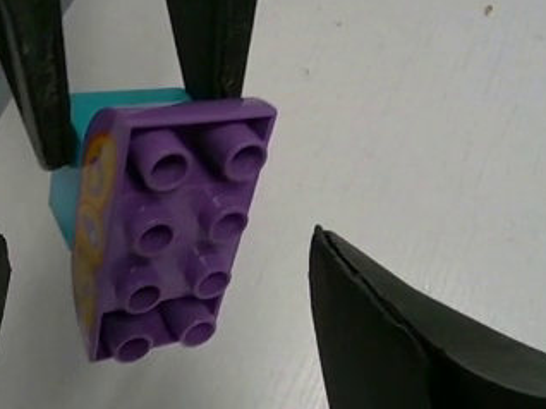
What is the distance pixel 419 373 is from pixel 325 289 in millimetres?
53

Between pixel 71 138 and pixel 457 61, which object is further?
pixel 457 61

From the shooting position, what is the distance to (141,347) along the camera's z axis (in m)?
0.15

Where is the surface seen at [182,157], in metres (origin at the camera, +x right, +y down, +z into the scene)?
(-0.016, -0.008, 0.118)

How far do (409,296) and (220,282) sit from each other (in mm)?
49

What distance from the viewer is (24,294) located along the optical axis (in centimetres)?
30.6

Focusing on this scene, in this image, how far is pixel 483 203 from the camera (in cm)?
33.6

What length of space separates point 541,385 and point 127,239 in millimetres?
77

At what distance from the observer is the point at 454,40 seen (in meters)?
0.36

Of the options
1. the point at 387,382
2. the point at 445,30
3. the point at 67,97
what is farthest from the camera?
the point at 445,30

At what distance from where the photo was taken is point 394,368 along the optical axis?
0.10 meters

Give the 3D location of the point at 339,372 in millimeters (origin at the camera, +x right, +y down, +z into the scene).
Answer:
(12, 30, 126)

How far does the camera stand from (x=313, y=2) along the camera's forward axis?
14.35 inches

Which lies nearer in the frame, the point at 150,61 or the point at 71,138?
the point at 71,138

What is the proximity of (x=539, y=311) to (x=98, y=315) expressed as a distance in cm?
24.1

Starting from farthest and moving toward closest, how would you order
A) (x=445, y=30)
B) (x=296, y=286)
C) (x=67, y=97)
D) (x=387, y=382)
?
(x=445, y=30)
(x=296, y=286)
(x=67, y=97)
(x=387, y=382)

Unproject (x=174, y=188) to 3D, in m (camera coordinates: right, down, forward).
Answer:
(-0.019, -0.003, 0.125)

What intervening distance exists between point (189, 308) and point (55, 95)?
0.05 metres

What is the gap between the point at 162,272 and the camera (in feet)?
0.45

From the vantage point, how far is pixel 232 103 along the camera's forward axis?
127mm

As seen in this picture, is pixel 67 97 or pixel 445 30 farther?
pixel 445 30

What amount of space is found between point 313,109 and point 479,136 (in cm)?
8.3

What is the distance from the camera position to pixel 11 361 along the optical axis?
0.30 m
